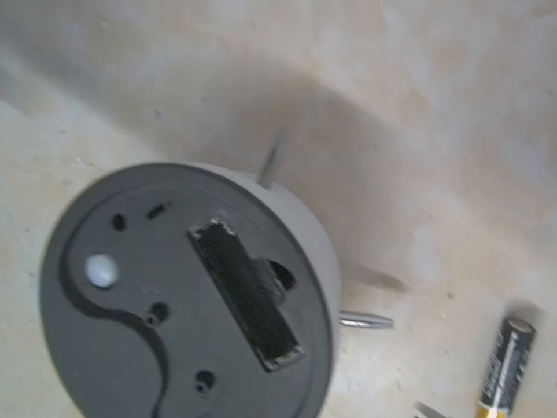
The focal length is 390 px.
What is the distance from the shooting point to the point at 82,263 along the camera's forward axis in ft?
0.530

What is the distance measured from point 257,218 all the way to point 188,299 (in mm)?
40

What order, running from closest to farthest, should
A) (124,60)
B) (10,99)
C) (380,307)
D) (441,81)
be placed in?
(441,81)
(380,307)
(124,60)
(10,99)

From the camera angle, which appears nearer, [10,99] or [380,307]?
[380,307]

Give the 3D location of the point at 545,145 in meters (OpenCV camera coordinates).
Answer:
(0.106, -0.023, 0.137)

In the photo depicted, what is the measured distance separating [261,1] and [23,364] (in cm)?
24.5

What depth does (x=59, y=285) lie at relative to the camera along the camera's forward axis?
0.164m

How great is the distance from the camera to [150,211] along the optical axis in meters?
0.149

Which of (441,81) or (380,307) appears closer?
(441,81)

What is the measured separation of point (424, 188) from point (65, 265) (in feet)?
0.469

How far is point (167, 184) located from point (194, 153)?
0.059 meters

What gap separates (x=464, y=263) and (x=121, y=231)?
13.7cm

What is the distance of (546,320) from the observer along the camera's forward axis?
149 mm

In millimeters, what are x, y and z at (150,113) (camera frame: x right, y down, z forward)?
(-59, -44, 204)

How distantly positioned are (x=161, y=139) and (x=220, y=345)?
10.2 cm

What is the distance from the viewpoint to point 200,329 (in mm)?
152

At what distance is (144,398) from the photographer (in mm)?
163

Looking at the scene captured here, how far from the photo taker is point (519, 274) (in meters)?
0.150

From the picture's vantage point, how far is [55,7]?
21.0 centimetres

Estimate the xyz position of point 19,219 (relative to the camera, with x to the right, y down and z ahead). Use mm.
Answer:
(-139, 5, 248)

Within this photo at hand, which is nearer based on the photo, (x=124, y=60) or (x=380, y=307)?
(x=380, y=307)

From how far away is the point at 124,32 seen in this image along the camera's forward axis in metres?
0.199

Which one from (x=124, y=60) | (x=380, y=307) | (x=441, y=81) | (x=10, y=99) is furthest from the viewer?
(x=10, y=99)
